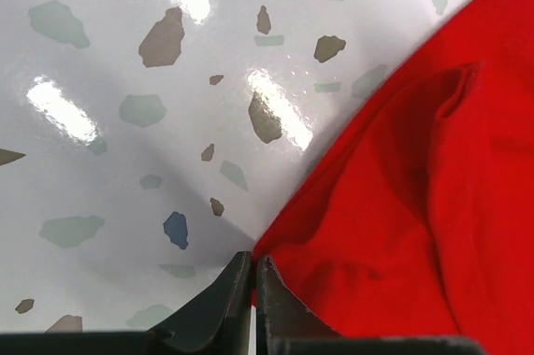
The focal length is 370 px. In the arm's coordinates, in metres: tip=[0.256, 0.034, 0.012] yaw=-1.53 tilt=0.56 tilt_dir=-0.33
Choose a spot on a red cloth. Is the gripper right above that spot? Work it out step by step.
Red cloth: pixel (427, 225)
Spot straight below the gripper: (252, 254)
Offset right in the image ~ 0.078 m
Offset up in the image ~ 0.009 m
Image right, in the arm's axes = (cos(yaw), sin(yaw)) = (cos(-1.53), sin(-1.53)) = (0.041, -0.999)
Image up, in the arm's axes = (-sin(yaw), cos(yaw)) = (0.999, 0.041)
Move = offset right * image right + offset up * image up = 0.078 * (0.041, -0.999) + 0.009 * (0.999, 0.041) = (0.012, -0.078) m
Goal = tip + move = (0.256, 0.034) + (0.012, -0.078) = (0.268, -0.044) m
Length of the move = sqrt(0.012**2 + (-0.078)**2) = 0.079 m
Lined up (within 0.02 m)? 0.079 >= 0.02, so no
